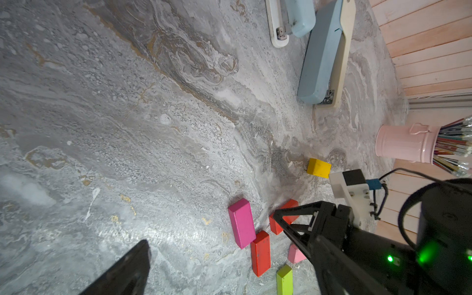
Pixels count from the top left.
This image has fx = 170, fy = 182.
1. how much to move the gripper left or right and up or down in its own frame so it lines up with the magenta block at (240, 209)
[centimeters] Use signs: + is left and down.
(-1.1, 7.6)
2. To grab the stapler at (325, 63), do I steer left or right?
right
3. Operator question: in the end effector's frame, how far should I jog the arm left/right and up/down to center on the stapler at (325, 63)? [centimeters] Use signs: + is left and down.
(-13.6, -8.6)
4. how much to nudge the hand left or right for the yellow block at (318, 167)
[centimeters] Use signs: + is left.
-16.0
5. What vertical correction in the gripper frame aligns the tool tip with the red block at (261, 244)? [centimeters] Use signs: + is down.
14.3
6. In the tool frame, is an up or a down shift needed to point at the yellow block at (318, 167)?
down
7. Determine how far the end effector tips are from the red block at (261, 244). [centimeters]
18.1
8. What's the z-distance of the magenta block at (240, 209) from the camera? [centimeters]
22.0
